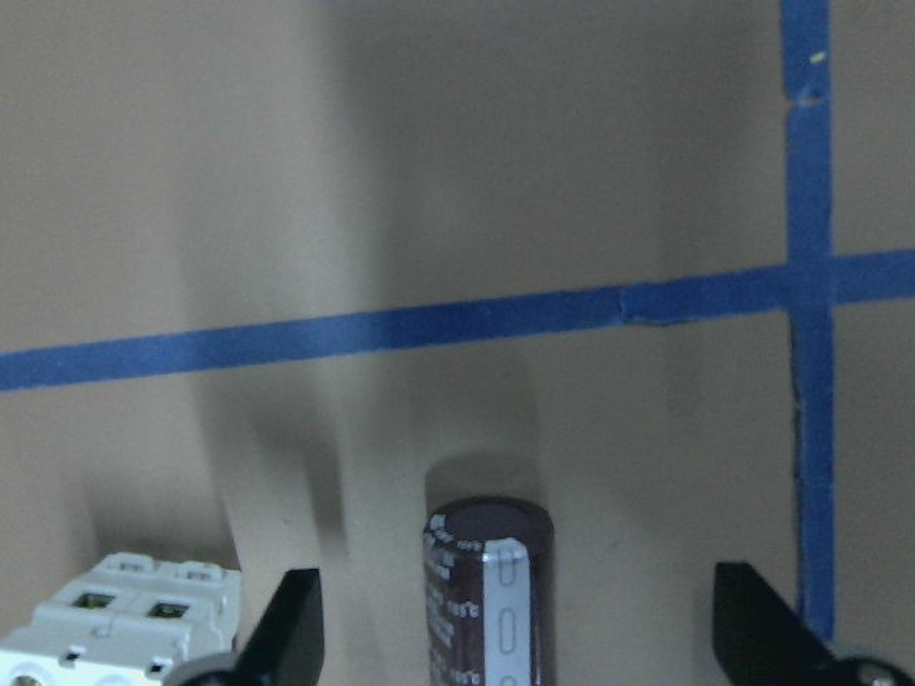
**Question:** A bar sliding in from the left side of the image would reach which one last, the capacitor or the white boxy block at [116, 622]?
A) the capacitor B) the white boxy block
**Answer:** A) the capacitor

**Question:** Would a leftward swipe starting at the capacitor, as seen by the camera, head toward the white boxy block at [116, 622]?
A) yes B) no
**Answer:** A) yes

